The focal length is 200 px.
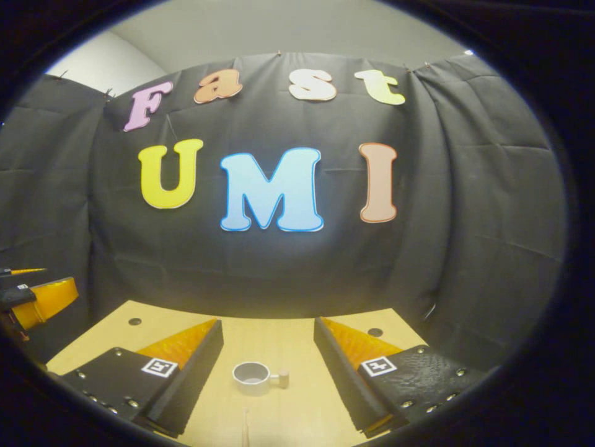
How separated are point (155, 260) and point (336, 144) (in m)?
0.88

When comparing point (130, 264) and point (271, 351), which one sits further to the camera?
point (130, 264)

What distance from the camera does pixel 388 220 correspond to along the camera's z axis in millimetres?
679

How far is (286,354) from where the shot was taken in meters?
0.47

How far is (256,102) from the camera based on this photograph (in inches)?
26.19

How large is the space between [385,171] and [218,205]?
60.8 centimetres

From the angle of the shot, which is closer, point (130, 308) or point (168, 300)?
point (130, 308)

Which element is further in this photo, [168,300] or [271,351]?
[168,300]

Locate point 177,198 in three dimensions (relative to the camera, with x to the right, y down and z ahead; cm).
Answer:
(-46.1, -12.1, 69.7)

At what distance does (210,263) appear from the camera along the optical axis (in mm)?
676

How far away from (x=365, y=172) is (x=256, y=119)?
452 millimetres

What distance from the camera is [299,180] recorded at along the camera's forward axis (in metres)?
0.66

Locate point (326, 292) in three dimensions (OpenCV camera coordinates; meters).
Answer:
(0.109, 0.270, 0.684)

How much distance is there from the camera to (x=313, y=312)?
2.248ft

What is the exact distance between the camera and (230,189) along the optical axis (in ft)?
2.19

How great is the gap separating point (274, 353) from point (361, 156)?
768 millimetres

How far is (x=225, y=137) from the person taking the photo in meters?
0.69

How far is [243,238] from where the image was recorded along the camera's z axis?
0.67 m

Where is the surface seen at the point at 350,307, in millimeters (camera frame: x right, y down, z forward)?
(213, 351, 698)

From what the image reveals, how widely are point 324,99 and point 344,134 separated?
0.19m

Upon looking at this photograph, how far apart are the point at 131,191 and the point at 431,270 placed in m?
1.38
